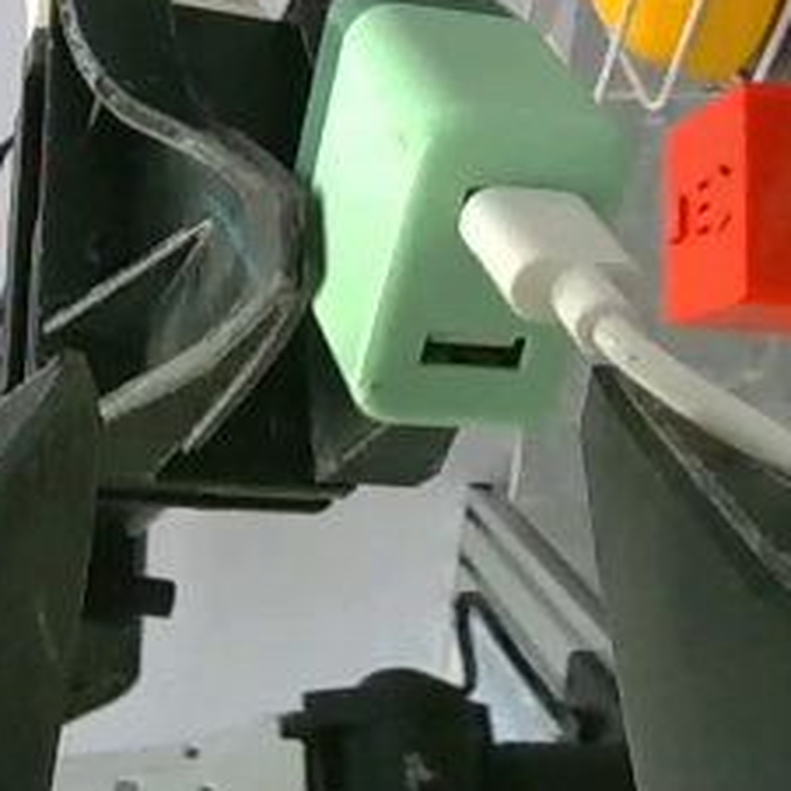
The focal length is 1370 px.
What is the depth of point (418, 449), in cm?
22.7
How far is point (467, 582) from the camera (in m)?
0.828
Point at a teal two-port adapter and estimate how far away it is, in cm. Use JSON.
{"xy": [446, 103], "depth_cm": 14.1}
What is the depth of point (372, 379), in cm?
15.3
